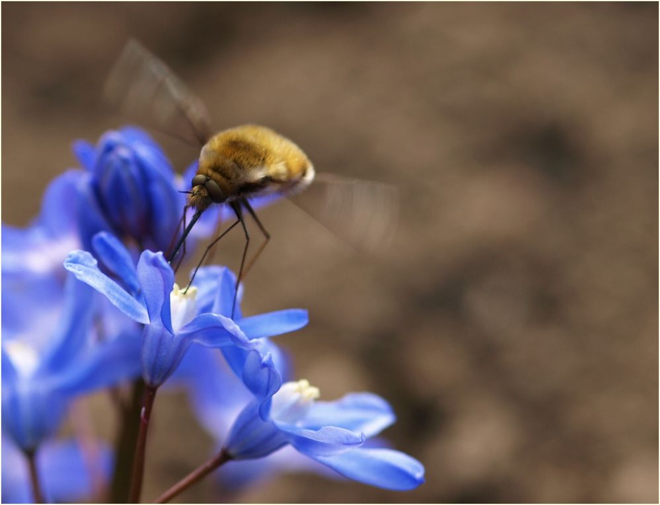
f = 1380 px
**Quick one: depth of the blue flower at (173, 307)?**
10.1 cm.

